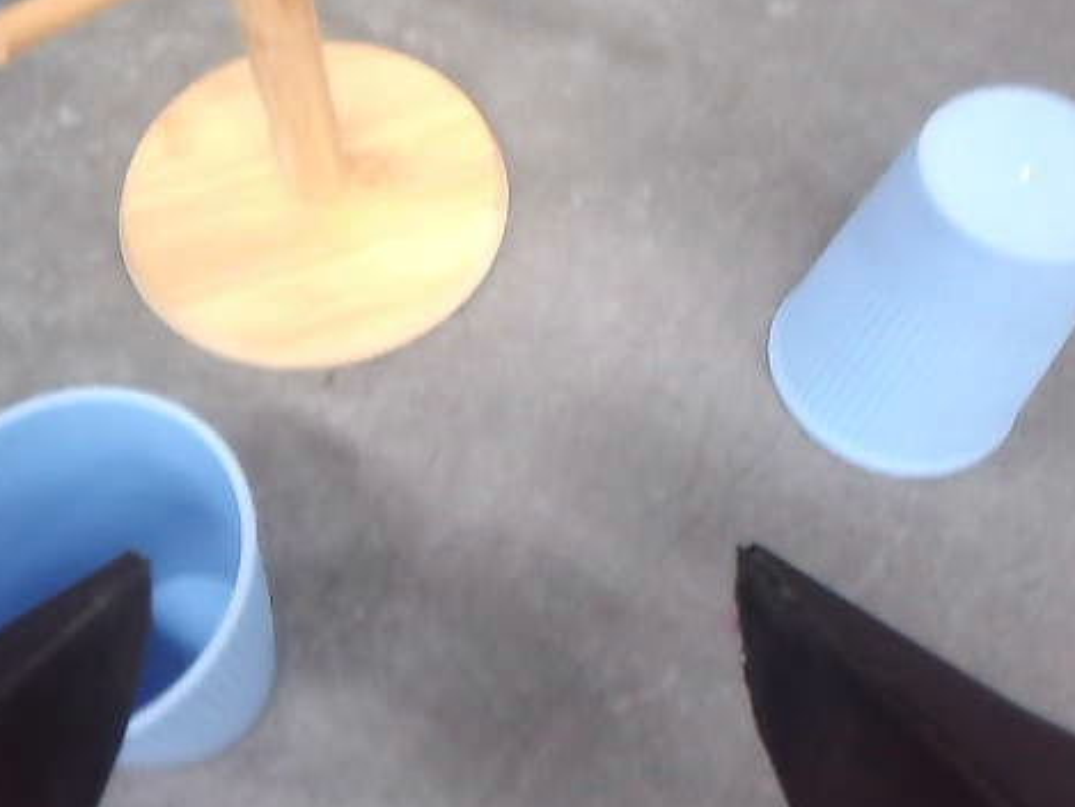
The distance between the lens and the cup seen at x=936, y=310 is 286 millimetres.
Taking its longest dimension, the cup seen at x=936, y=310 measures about 127 millimetres.
